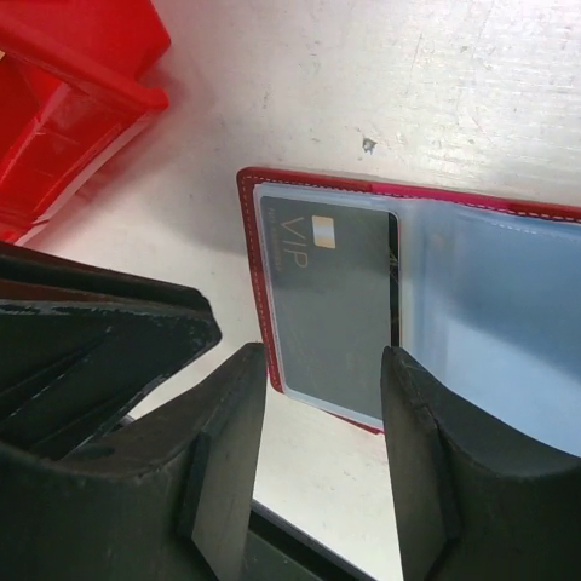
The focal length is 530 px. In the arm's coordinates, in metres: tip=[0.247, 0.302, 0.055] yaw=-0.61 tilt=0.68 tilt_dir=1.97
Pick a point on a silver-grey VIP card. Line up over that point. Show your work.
Silver-grey VIP card: pixel (331, 242)
Where the gripper would land: (390, 294)
Gap right in the picture ≈ -0.025 m
Gap up in the picture ≈ 0.012 m
Picture right, in the arm's axes = (cos(yaw), sin(yaw)) = (cos(-0.61), sin(-0.61)) = (0.820, -0.573)
Picture up, in the arm's axes = (-sin(yaw), cos(yaw)) = (0.573, 0.820)
Move = gap right × picture right + gap up × picture up = -0.025 × (0.820, -0.573) + 0.012 × (0.573, 0.820) = (-0.014, 0.024) m
Target = tip + move = (0.247, 0.302) + (-0.014, 0.024) = (0.233, 0.326) m
Distance to move = √((-0.014)² + 0.024²) = 0.028 m
Lined up before the move (within 0.02 m)? 0.028 ≥ 0.02, so no
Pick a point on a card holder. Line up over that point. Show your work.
Card holder: pixel (569, 314)
Where the gripper would land: (390, 294)
Gap right in the picture ≈ 0.055 m
Gap up in the picture ≈ 0.013 m (measured parallel to the ground, though from here the point appears below the landing spot)
Picture right, in the arm's axes = (cos(yaw), sin(yaw)) = (cos(-0.61), sin(-0.61)) = (0.820, -0.573)
Picture up, in the arm's axes = (-sin(yaw), cos(yaw)) = (0.573, 0.820)
Move = gap right × picture right + gap up × picture up = 0.055 × (0.820, -0.573) + 0.013 × (0.573, 0.820) = (0.053, -0.021) m
Target = tip + move = (0.247, 0.302) + (0.053, -0.021) = (0.300, 0.281) m
Distance to move = √(0.053² + (-0.021)²) = 0.057 m
Lined up before the move (within 0.02 m)? 0.057 ≥ 0.02, so no
